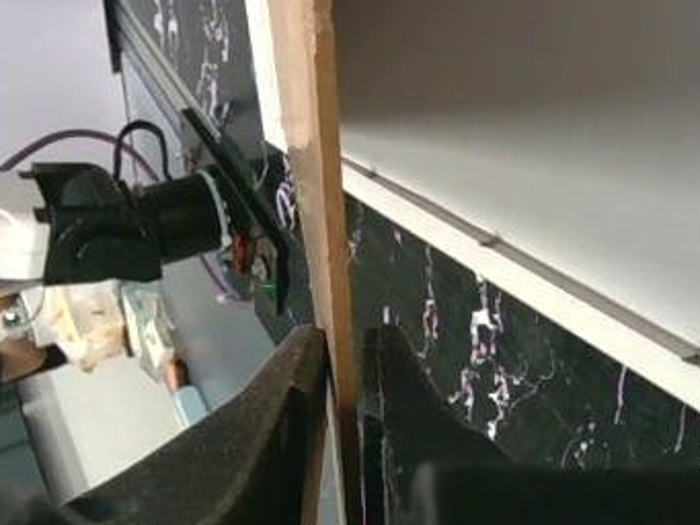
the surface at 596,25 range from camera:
267 mm
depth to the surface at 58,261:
614 mm
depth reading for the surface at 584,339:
319 mm
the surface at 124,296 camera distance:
1181 mm
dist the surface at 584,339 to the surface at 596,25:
113 mm
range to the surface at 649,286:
285 mm
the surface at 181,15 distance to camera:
677 mm
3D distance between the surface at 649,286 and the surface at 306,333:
181 mm
